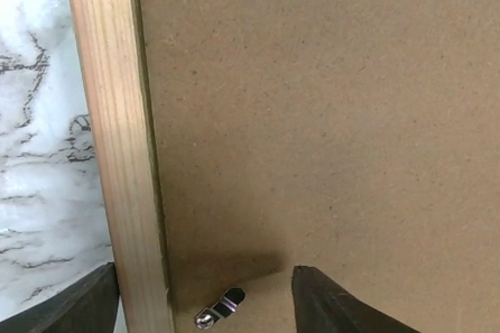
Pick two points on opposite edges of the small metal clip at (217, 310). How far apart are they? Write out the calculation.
Actual size ≈ 2.2 cm
Edges: (197, 326), (243, 291)
Apparent size = √((243 - 197)² + (326 - 291)²) = 58 px
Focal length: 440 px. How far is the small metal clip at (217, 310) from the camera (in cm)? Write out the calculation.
Distance = focal length × actual size / apparent size = 440 × 2.2 / 58 = 16.7 cm
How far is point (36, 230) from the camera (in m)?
0.151
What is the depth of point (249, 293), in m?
0.168
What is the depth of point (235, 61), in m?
0.134
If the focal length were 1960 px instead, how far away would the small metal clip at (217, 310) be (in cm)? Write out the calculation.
Distance = focal length × actual size / apparent size = 1960 × 2.2 / 58 = 74.3 cm
